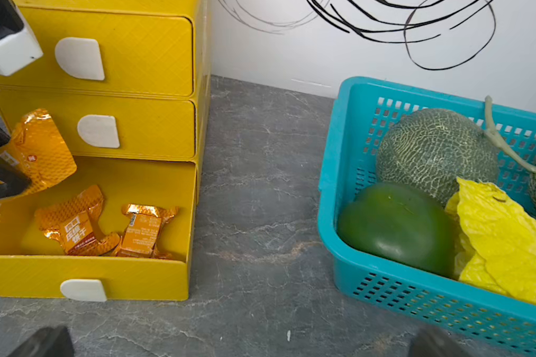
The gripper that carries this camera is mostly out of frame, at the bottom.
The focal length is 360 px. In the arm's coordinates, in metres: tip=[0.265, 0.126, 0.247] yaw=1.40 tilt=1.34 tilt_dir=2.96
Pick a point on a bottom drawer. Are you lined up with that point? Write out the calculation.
Bottom drawer: pixel (126, 278)
Going straight down, the gripper lands: below the picture
Gap right in the picture ≈ -0.097 m
Gap up in the picture ≈ 0.129 m
Picture right, in the arm's axes = (cos(yaw), sin(yaw)) = (cos(1.40), sin(1.40)) = (0.170, 0.985)
Picture up, in the arm's axes = (-sin(yaw), cos(yaw)) = (-0.985, 0.170)
Move = gap right × picture right + gap up × picture up = -0.097 × (0.170, 0.985) + 0.129 × (-0.985, 0.170) = (-0.144, -0.074) m
Target = tip + move = (0.265, 0.126) + (-0.144, -0.074) = (0.121, 0.052) m
Distance to move = √((-0.144)² + (-0.074)²) = 0.162 m
Lined up (within 0.02 m)? 0.162 ≥ 0.02, so no
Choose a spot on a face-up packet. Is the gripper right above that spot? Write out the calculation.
Face-up packet: pixel (77, 229)
Going straight down, the gripper lands: below the picture
Gap right in the picture ≈ -0.165 m
Gap up in the picture ≈ 0.187 m
Picture right, in the arm's axes = (cos(yaw), sin(yaw)) = (cos(1.40), sin(1.40)) = (0.170, 0.985)
Picture up, in the arm's axes = (-sin(yaw), cos(yaw)) = (-0.985, 0.170)
Move = gap right × picture right + gap up × picture up = -0.165 × (0.170, 0.985) + 0.187 × (-0.985, 0.170) = (-0.212, -0.131) m
Target = tip + move = (0.265, 0.126) + (-0.212, -0.131) = (0.053, -0.005) m
Distance to move = √((-0.212)² + (-0.131)²) = 0.249 m
Lined up (within 0.02 m)? 0.249 ≥ 0.02, so no
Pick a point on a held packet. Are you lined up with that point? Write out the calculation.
Held packet: pixel (40, 148)
Going straight down, the gripper lands: below the picture
Gap right in the picture ≈ -0.161 m
Gap up in the picture ≈ 0.177 m
Picture right, in the arm's axes = (cos(yaw), sin(yaw)) = (cos(1.40), sin(1.40)) = (0.170, 0.985)
Picture up, in the arm's axes = (-sin(yaw), cos(yaw)) = (-0.985, 0.170)
Move = gap right × picture right + gap up × picture up = -0.161 × (0.170, 0.985) + 0.177 × (-0.985, 0.170) = (-0.202, -0.128) m
Target = tip + move = (0.265, 0.126) + (-0.202, -0.128) = (0.063, -0.002) m
Distance to move = √((-0.202)² + (-0.128)²) = 0.239 m
Lined up (within 0.02 m)? 0.239 ≥ 0.02, so no
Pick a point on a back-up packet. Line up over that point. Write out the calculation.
Back-up packet: pixel (145, 232)
Going straight down, the gripper lands: below the picture
Gap right in the picture ≈ -0.096 m
Gap up in the picture ≈ 0.188 m
Picture right, in the arm's axes = (cos(yaw), sin(yaw)) = (cos(1.40), sin(1.40)) = (0.170, 0.985)
Picture up, in the arm's axes = (-sin(yaw), cos(yaw)) = (-0.985, 0.170)
Move = gap right × picture right + gap up × picture up = -0.096 × (0.170, 0.985) + 0.188 × (-0.985, 0.170) = (-0.202, -0.063) m
Target = tip + move = (0.265, 0.126) + (-0.202, -0.063) = (0.063, 0.063) m
Distance to move = √((-0.202)² + (-0.063)²) = 0.212 m
Lined up before the move (within 0.02 m)? 0.212 ≥ 0.02, so no
